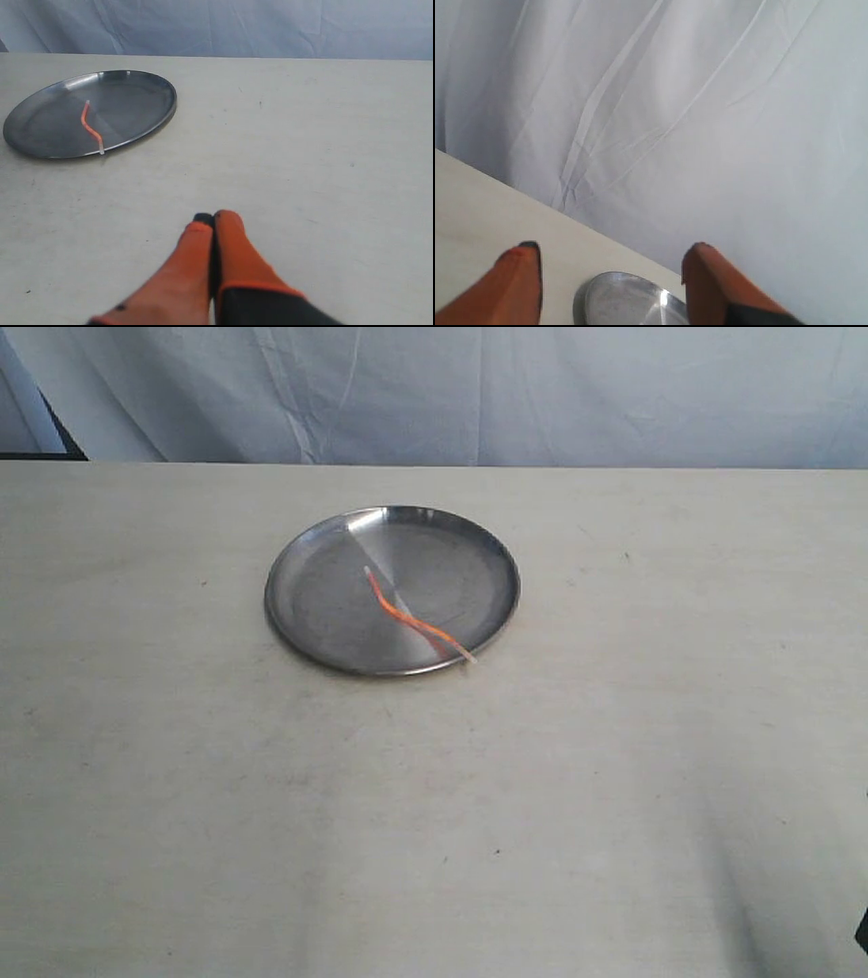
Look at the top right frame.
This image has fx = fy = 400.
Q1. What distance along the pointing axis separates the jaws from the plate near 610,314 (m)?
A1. Roughly 0.299 m ahead of the tips.

